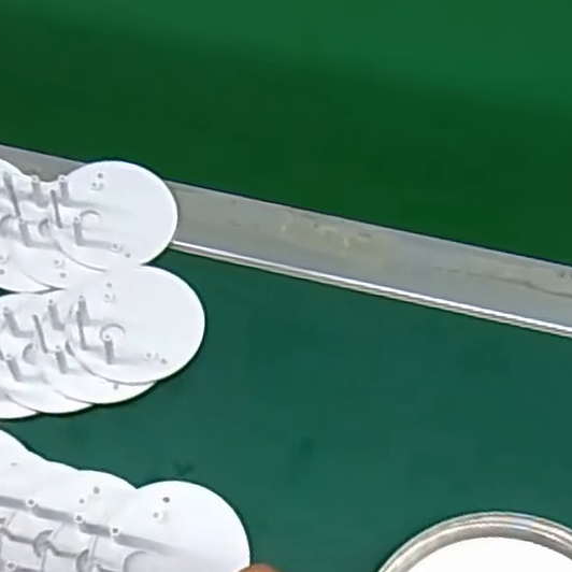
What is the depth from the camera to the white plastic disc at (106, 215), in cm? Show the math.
Opposite edges: (53, 215), (178, 215)
Physical span across the line of sight ~ 6.4 cm
Apparent span = 178 - 53 = 125 px
Focal length ~ 770 px
Distance from the camera = focal length * physical span / apparent span = 770 * 6.4 / 125 = 39.4 cm
